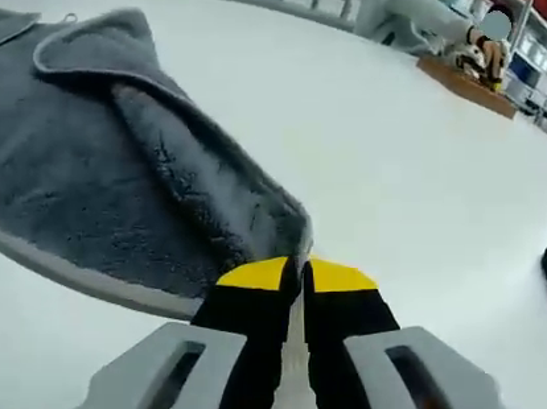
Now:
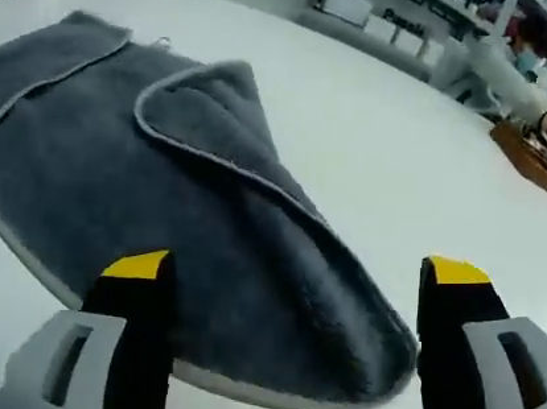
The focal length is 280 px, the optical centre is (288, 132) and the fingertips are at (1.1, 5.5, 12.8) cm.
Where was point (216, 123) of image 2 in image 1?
[105, 53]
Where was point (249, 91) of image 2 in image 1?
[140, 31]
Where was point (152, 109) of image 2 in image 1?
[48, 54]
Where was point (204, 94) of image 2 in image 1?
[95, 35]
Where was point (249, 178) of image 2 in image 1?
[121, 77]
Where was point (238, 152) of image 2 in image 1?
[119, 63]
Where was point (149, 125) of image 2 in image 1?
[45, 65]
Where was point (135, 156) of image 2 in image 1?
[38, 95]
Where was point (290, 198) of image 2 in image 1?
[158, 83]
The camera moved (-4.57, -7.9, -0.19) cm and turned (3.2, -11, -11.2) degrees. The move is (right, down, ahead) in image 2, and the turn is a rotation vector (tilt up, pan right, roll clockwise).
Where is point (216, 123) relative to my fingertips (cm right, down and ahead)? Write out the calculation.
Match in image 1: (105, 53)
Lens distortion: too large to triangulate
Depth by eye ≈ 24.8 cm
Right of the camera ≈ -6.6 cm
Down from the camera ≈ -0.8 cm
Offset = (right, down, depth) − fingertips = (-6.6, -0.8, 24.8) − (1.1, 5.5, 12.8) = (-7.7, -6.3, 12.0) cm
Between the fingers? no
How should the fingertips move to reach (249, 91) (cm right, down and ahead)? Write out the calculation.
Match in image 1: (140, 31)
Lens distortion: too large to triangulate
Depth by eye ≈ 33.8 cm
Right of the camera = (x − centre x) × depth / focal length = (249 − 288) × 33.8 / 280 = -4.7 cm
Down from the camera = (y − centre y) × depth / focal length = (91 − 132) × 33.8 / 280 = -4.9 cm
Offset = (right, down, depth) − fingertips = (-4.7, -4.9, 33.8) − (1.1, 5.5, 12.8) = (-5.8, -10.4, 21.0) cm
Between the fingers? no
